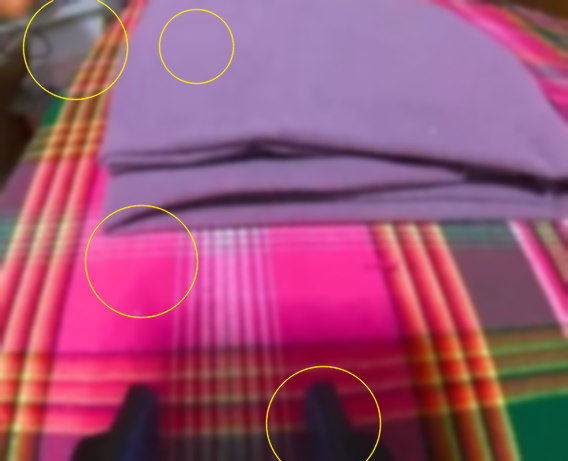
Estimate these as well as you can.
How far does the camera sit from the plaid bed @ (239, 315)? roughly 14.5 centimeters
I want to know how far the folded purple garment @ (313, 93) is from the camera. roughly 17.8 centimeters
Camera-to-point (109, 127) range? roughly 17.1 centimeters
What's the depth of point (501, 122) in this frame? roughly 18.1 centimeters
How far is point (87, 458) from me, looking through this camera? roughly 7.9 centimeters
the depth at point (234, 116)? roughly 16.8 centimeters
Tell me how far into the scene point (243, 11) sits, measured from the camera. roughly 22.5 centimeters
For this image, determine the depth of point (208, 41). roughly 20.1 centimeters
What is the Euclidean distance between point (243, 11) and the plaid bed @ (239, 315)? roughly 16.5 centimeters
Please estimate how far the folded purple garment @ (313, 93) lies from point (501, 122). roughly 8.2 centimeters
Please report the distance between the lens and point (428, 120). roughly 17.3 centimeters
